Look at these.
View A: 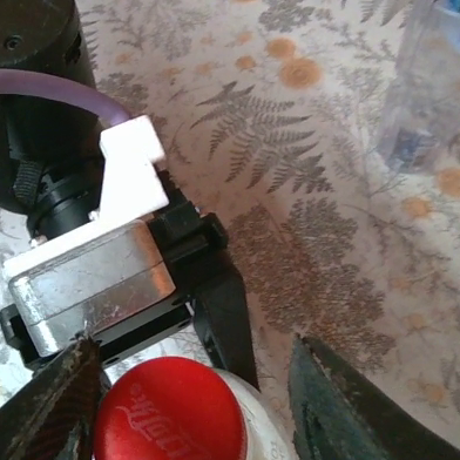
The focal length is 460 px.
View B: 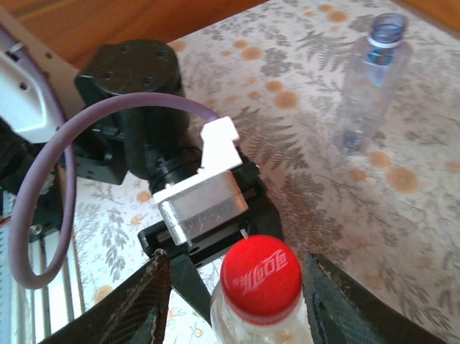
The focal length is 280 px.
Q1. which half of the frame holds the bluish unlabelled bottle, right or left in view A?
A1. Right

